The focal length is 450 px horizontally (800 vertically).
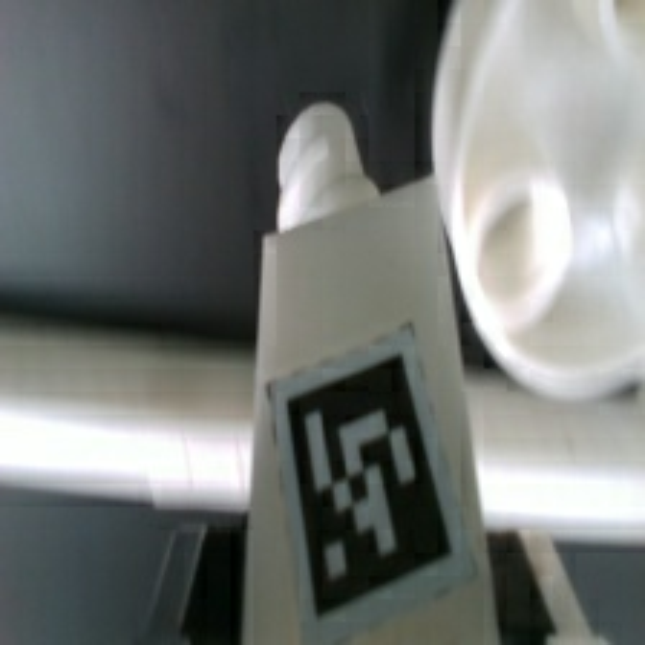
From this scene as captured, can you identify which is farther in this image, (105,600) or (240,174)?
(105,600)

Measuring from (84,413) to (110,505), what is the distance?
0.064 m

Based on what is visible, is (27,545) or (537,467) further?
(27,545)

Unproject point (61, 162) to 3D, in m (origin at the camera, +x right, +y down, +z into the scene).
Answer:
(-0.098, -0.032, 0.169)

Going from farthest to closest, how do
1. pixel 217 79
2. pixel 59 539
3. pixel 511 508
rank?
pixel 59 539
pixel 511 508
pixel 217 79

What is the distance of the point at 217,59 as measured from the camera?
6.16 inches

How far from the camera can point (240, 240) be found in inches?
6.99

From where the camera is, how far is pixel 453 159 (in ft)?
0.468

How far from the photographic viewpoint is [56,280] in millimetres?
184

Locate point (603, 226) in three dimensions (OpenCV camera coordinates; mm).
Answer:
(100, -19, 165)

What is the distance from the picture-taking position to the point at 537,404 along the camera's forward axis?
0.619ft

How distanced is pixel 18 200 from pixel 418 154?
0.151 metres

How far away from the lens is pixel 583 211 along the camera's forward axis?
0.164 meters

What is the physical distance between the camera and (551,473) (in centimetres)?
17.3

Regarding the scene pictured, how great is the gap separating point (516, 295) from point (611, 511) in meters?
0.069

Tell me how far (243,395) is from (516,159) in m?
0.111

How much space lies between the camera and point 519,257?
6.35 inches

